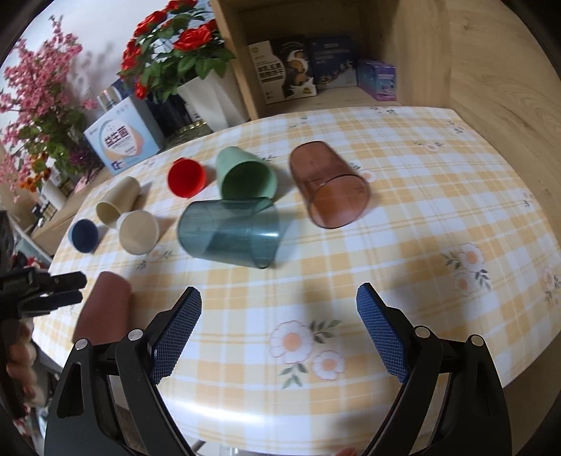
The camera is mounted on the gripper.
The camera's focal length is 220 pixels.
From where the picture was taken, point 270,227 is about 236 mm away.
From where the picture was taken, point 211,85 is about 404 mm away.
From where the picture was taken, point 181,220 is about 213 mm away.
